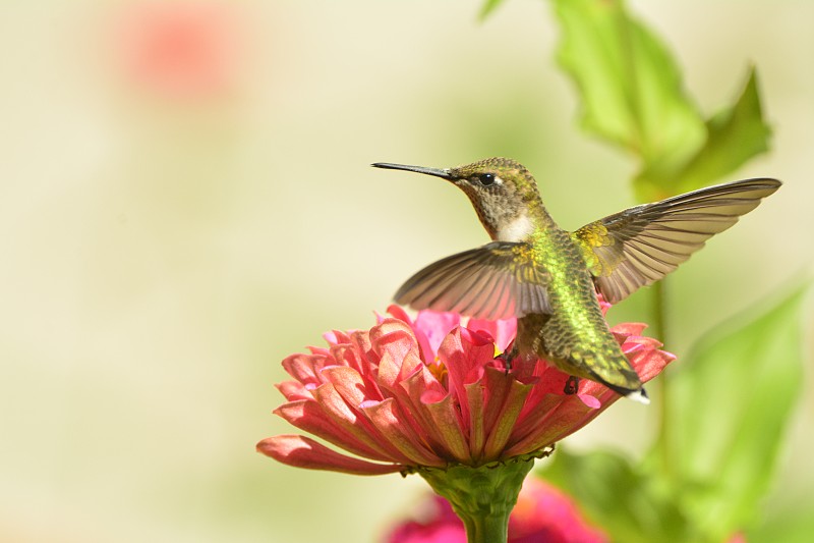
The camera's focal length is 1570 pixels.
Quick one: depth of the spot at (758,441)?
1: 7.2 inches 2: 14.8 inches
2
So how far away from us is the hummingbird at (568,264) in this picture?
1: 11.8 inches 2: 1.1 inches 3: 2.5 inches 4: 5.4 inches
1
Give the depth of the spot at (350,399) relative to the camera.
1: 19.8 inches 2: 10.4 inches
2
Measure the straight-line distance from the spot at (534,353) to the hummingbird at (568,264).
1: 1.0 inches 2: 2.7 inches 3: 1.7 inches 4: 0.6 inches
1
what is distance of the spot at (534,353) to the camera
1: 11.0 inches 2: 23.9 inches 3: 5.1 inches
1
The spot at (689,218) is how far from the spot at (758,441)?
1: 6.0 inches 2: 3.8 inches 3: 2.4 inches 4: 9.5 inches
2
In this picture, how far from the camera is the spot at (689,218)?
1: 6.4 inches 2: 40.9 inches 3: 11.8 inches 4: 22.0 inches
3
